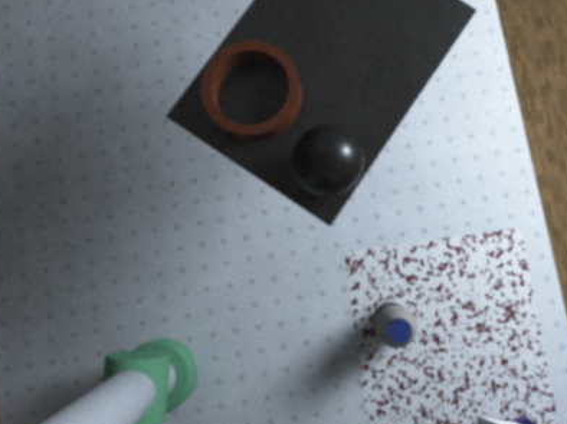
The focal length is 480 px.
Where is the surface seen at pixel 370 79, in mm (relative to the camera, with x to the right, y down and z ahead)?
(89, -135, 479)

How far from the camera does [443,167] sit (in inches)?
30.02

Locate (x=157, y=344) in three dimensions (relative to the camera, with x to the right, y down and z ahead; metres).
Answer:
(-0.185, 0.198, 0.751)

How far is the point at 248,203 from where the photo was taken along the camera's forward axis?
0.797 meters

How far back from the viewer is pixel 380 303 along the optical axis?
74.7cm

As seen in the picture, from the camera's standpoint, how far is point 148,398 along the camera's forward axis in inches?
24.46

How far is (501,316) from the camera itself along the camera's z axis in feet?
2.361

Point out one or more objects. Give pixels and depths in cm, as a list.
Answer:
- bottle (395,325): 59.3 cm

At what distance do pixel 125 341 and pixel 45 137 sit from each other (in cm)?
36.6

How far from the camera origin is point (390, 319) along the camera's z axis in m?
0.616

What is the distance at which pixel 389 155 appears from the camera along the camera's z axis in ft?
2.549

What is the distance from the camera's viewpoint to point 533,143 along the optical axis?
146.1cm
